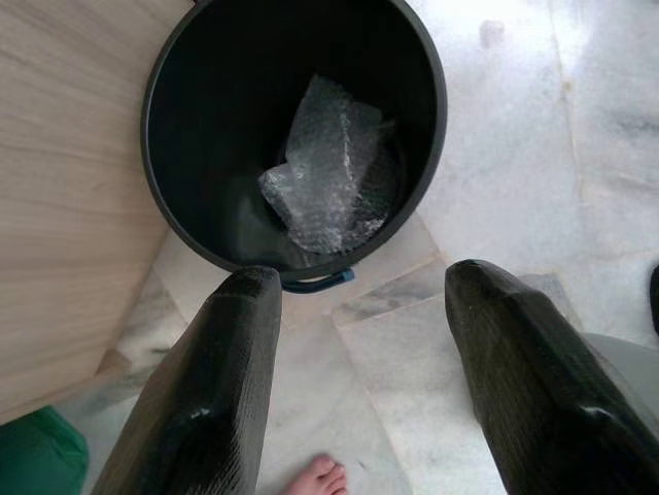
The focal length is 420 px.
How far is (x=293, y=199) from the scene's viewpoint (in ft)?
1.960

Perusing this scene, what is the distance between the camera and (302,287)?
443 millimetres

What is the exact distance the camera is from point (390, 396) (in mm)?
638

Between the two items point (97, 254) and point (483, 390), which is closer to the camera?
point (483, 390)

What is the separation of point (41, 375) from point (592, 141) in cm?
78.6

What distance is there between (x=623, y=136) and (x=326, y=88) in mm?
411

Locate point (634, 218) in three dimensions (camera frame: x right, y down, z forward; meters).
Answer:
(0.407, -0.037, 0.560)

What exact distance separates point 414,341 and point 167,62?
1.588 ft

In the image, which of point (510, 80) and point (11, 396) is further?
point (510, 80)

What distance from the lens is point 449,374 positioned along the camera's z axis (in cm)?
61.6

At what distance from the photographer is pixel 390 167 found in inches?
21.65

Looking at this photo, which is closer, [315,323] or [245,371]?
[245,371]

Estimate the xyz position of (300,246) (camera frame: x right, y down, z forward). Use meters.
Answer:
(-0.046, 0.001, 0.579)

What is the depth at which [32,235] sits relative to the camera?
1.280ft

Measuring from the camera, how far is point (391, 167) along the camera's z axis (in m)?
0.549

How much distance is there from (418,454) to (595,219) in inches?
16.69

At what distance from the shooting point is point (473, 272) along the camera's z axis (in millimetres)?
90

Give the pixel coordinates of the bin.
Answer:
(221, 134)
